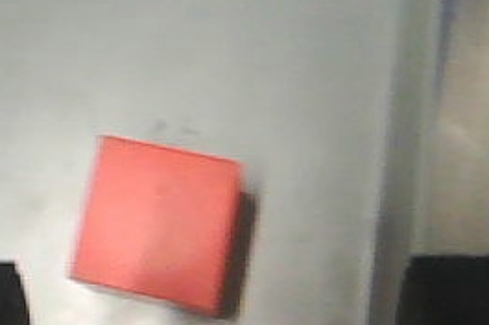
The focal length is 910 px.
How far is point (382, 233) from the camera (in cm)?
24.3
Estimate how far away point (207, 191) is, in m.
0.21
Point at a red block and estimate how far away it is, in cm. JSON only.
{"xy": [161, 213], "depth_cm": 21.3}
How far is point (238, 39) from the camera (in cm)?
26.4
